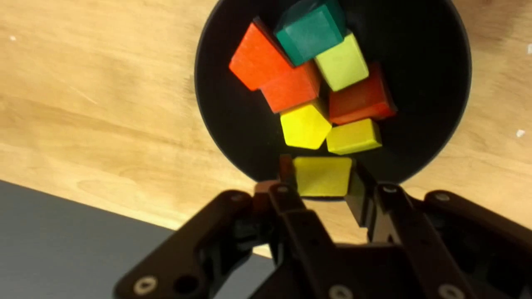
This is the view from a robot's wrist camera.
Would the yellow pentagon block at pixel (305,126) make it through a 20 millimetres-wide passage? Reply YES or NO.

NO.

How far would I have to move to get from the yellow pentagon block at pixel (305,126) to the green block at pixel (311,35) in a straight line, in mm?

68 millimetres.

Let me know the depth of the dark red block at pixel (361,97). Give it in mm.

218 millimetres.

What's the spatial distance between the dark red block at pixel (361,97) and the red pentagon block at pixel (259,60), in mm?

77 millimetres.

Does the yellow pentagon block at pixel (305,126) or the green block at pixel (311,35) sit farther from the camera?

The yellow pentagon block.

